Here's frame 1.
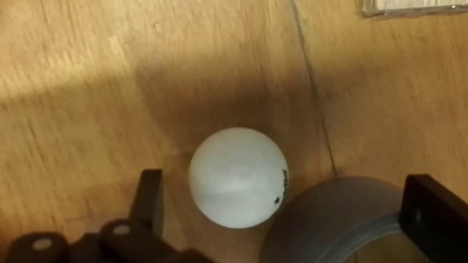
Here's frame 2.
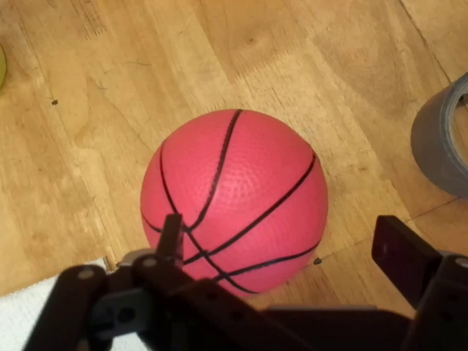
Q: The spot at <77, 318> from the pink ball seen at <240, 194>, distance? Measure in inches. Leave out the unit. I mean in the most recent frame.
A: 4.6
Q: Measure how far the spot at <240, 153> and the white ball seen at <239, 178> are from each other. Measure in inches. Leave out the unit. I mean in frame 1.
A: 0.4
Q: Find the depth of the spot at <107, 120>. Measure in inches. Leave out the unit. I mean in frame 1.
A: 7.3
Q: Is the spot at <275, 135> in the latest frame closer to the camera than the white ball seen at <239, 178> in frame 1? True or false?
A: false
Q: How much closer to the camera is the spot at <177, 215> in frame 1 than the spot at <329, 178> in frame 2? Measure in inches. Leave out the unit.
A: 3.6
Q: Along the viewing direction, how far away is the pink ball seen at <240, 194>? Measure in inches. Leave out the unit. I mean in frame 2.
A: 7.6
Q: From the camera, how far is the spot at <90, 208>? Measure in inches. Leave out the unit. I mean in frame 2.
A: 12.0
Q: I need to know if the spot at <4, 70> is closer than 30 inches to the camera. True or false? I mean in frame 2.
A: true
